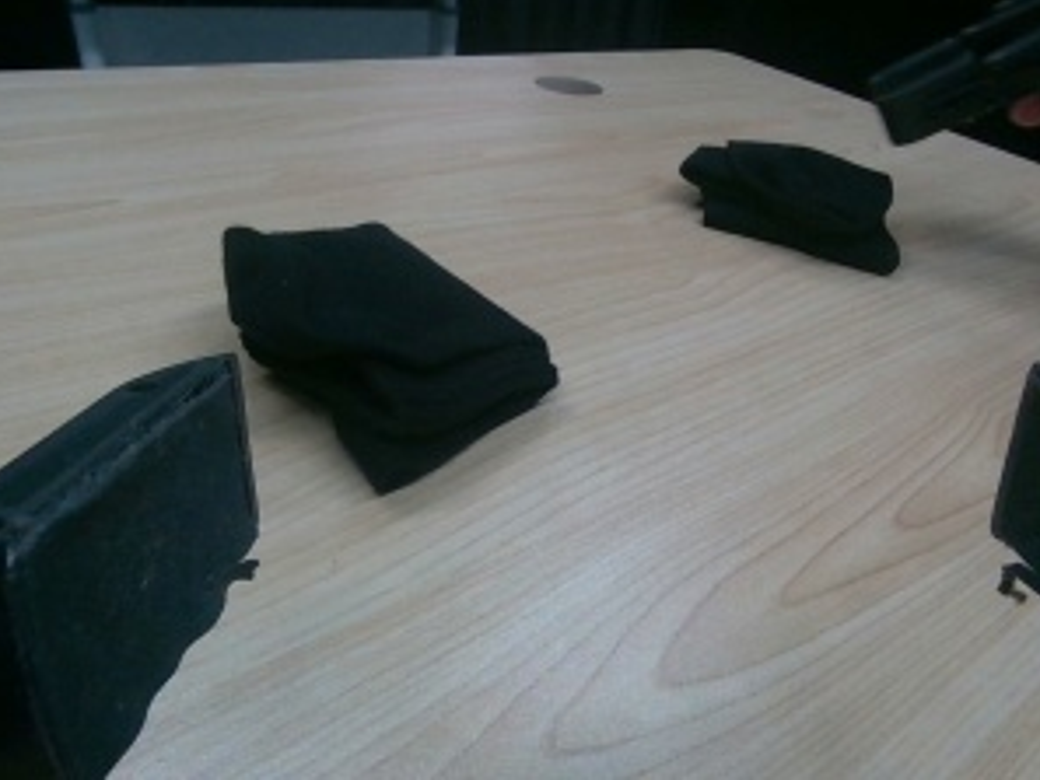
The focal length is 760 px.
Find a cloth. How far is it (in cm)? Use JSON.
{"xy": [376, 334], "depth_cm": 19.8}
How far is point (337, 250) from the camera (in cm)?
22.8
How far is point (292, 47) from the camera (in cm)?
142.3
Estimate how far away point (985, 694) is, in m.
0.165
